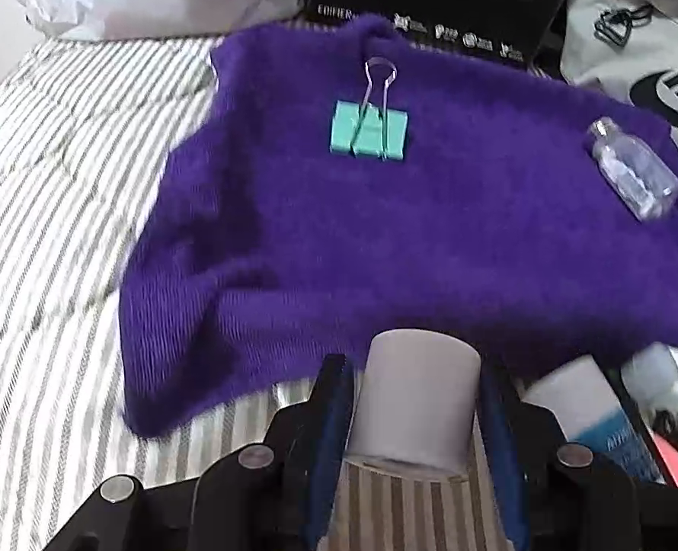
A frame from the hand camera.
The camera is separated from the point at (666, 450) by seventeen centimetres.
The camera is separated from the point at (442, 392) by nine centimetres.
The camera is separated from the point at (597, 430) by fifteen centimetres.
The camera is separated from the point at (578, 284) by twenty-three centimetres.
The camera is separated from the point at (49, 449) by fourteen centimetres.
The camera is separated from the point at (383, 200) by twenty-four centimetres.
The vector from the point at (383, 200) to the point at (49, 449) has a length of nineteen centimetres.
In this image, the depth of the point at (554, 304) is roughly twenty-one centimetres.
